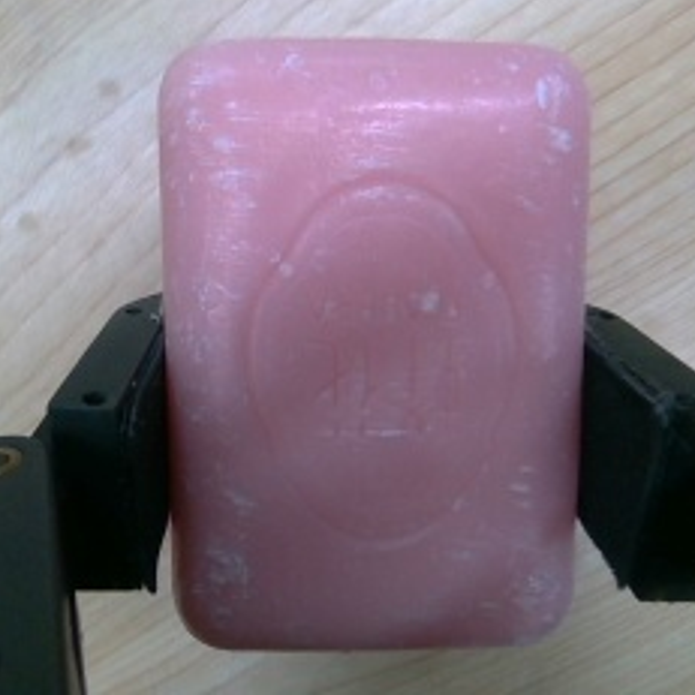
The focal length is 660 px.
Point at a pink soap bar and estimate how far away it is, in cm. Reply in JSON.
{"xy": [377, 160], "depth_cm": 6.4}
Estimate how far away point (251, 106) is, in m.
0.064
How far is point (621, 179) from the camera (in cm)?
12.4
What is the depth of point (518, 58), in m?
0.065
